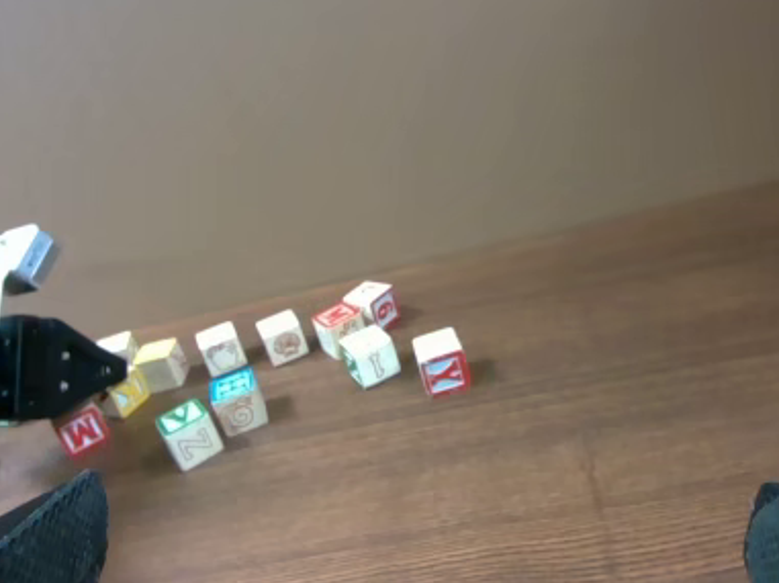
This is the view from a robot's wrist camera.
Depth-wise, along the approach, the pale wooden red-bordered cube at x=440, y=354 lies in front of the fingers by 29.9 cm.
The distance separating the pale wooden alphabet-cube tower at x=367, y=346 from the fingertips is 37.1 cm.
